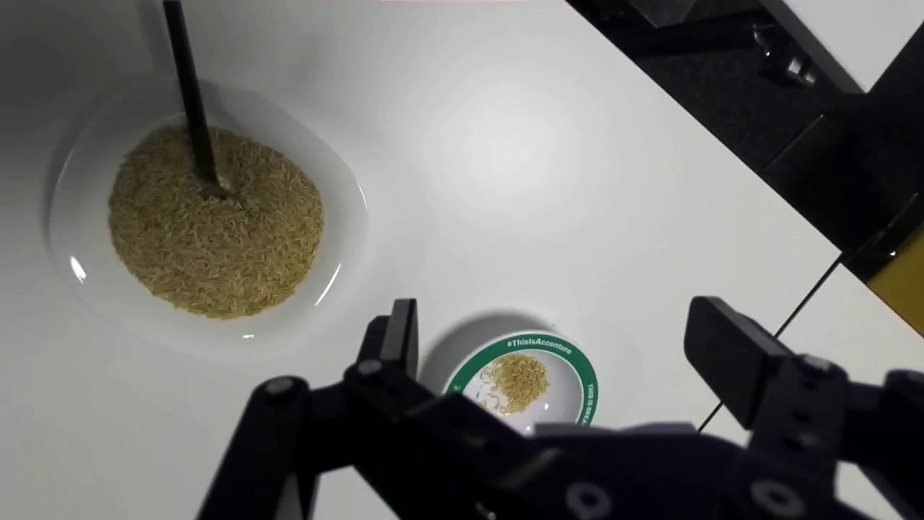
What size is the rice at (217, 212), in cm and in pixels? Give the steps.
True span ≈ 15.2 cm
Edge pixels: (179, 308), (247, 139)
Span in the image = √((247 − 179)² + (308 − 139)²) = 182 px
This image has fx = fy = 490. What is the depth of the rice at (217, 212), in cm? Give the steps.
Distance = focal length × true span / span in the image = 490 × 15.2 / 182 = 40.9 cm
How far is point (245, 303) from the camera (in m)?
0.421
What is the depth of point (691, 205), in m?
0.508
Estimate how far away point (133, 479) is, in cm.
46.7
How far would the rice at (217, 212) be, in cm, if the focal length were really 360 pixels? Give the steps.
Distance = focal length × true span / span in the image = 360 × 15.2 / 182 = 30.1 cm
